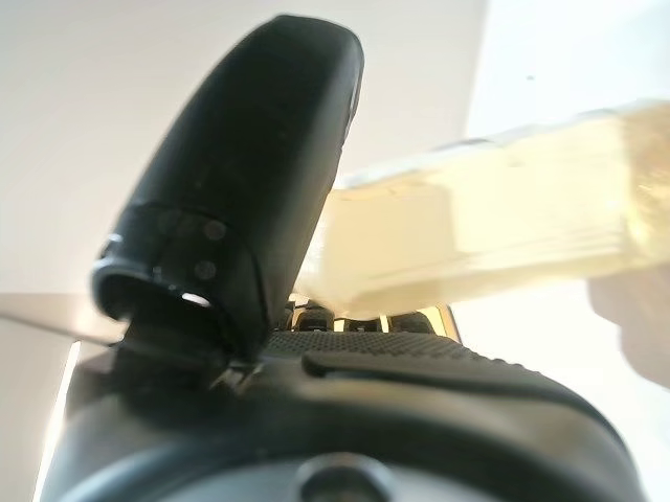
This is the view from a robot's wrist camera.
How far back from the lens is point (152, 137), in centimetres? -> Around 27 centimetres
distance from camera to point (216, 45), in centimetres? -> Around 21 centimetres
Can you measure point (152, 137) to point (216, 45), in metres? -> Around 0.10 metres
